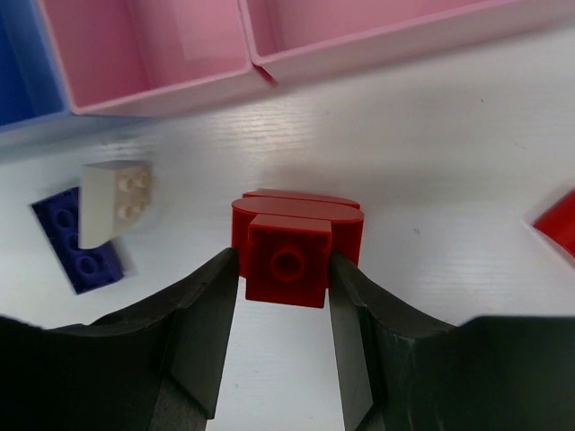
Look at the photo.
The red brick at (287, 260) and the spot at (207, 53) are 128 millimetres apart.
The camera sees the red brick at (287, 260) at a depth of 137 millimetres.
Measured from the camera, the farther of the spot at (164, 295) and the spot at (98, 213) is the spot at (98, 213).
Measured from the camera, the spot at (535, 386) is 30 millimetres away.
